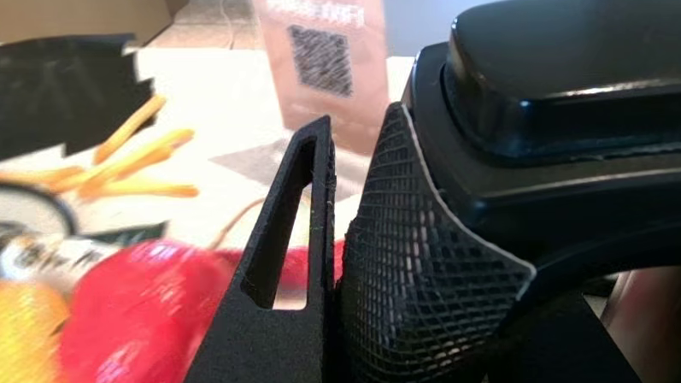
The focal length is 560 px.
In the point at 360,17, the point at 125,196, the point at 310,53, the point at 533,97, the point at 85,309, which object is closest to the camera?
the point at 533,97

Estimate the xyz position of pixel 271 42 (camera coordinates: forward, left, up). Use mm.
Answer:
(363, 46, 99)

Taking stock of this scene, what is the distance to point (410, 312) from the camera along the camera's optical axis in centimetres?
6.4

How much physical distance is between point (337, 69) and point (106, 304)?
0.193 m

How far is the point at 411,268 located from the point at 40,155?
18.26 inches

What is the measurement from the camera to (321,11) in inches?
12.64

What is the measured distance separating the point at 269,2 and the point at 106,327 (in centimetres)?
21.6

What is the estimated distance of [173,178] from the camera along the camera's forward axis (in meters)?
0.407

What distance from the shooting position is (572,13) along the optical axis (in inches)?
2.49

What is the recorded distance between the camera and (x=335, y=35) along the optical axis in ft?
1.073

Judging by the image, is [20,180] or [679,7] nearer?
[679,7]

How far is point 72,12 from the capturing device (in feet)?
7.105

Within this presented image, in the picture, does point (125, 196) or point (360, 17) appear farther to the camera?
point (125, 196)

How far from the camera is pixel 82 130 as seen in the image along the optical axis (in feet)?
1.543

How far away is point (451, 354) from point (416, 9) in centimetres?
175.3

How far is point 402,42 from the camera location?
1796 mm

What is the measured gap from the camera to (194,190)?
1.273 feet

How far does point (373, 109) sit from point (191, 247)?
14.9 cm

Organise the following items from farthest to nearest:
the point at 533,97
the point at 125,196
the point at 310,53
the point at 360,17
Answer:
1. the point at 125,196
2. the point at 310,53
3. the point at 360,17
4. the point at 533,97

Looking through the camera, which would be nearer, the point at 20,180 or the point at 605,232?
the point at 605,232

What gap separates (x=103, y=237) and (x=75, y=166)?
0.273ft

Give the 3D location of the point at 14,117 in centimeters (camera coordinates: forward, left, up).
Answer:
(50.1, 30.1, 6.8)

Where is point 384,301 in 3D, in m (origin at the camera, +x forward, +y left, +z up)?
(0.067, -0.005, -0.013)
